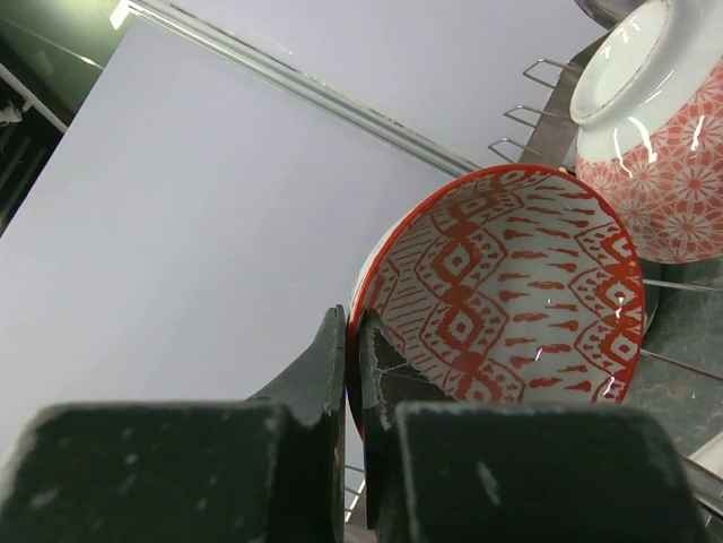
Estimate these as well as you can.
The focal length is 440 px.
(1) Current distance from fingertips to the coral-patterned bowl at (505, 285)?
(A) 70 mm
(B) 36 mm
(C) 135 mm
(D) 19 mm
Solution: (A)
